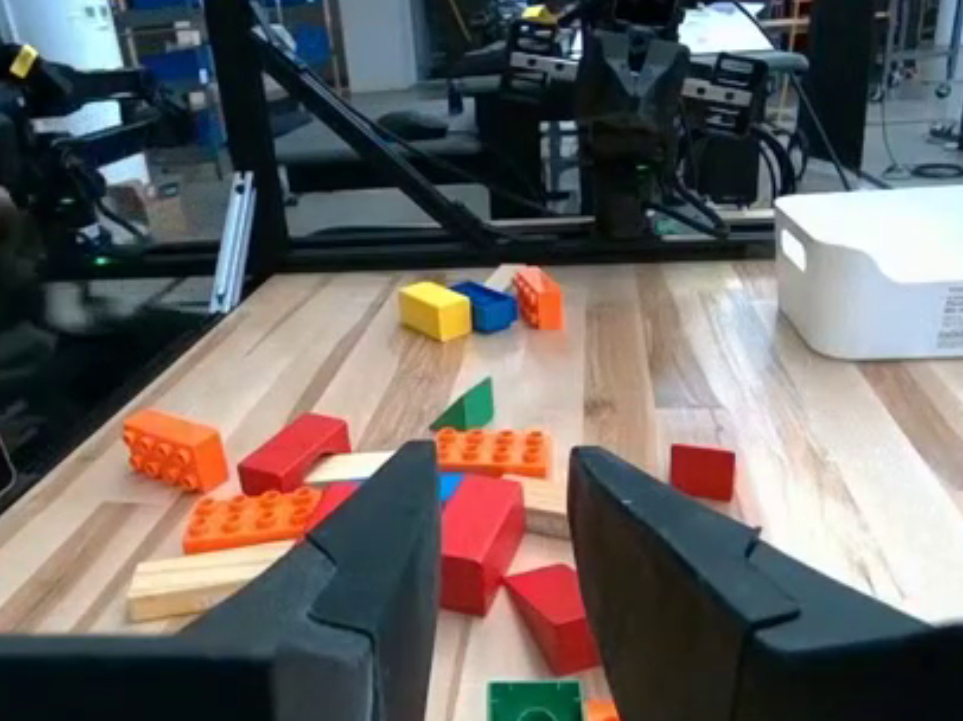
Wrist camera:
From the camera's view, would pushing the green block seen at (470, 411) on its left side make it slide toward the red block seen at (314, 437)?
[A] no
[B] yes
A
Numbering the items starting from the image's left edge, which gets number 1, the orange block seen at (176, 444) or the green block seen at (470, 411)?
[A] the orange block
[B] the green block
A
